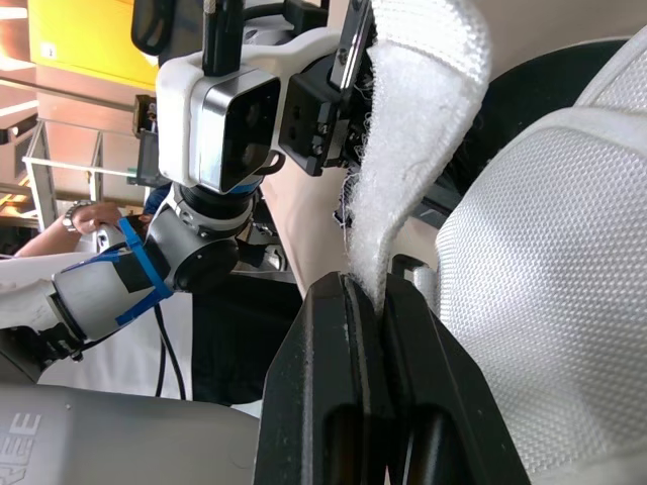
<question>Of the two, the point at x=312, y=127 and the point at x=638, y=200, which one is farther back?
(1) the point at x=312, y=127
(2) the point at x=638, y=200</question>
<answer>1</answer>
<question>Pick the nearer of the point at x=382, y=243 and the point at x=68, y=416.
(1) the point at x=68, y=416
(2) the point at x=382, y=243</question>
<answer>2</answer>
<question>Which lies at the greater depth: the point at x=366, y=352 or the point at x=573, y=246?
(1) the point at x=573, y=246
(2) the point at x=366, y=352</question>
<answer>1</answer>
<question>What distance is the point at x=488, y=238 from the camera at?
(1) 64mm
(2) 140mm
(3) 307mm
(4) 676mm</question>
<answer>2</answer>
<question>What is the true 3D distance from the point at x=366, y=352 to the point at x=382, y=243?</question>
<answer>21mm</answer>
